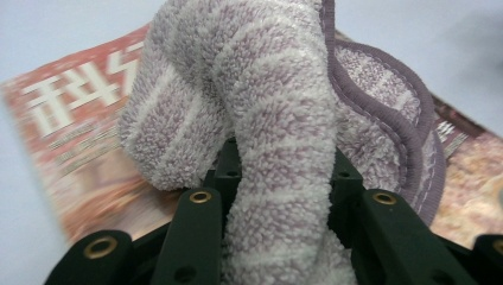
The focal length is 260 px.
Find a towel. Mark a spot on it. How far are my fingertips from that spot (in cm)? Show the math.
Where the fingertips would meet: pixel (273, 159), depth ≈ 11.4 cm
Towel: pixel (250, 75), depth ≈ 6.7 cm
Forward = object depth − fingertip depth = 6.7 − 11.4 = -4.7 cm
Right of the fingertips ≈ -1.0 cm
Down from the fingertips ≈ -2.5 cm
Distance = √(forward² + right² + down²) = √((-4.7)² + (-1.0)² + (-2.5)²) = 5.4 cm
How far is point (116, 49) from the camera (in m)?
0.163
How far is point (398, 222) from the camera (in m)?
0.059
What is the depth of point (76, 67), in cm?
15.3
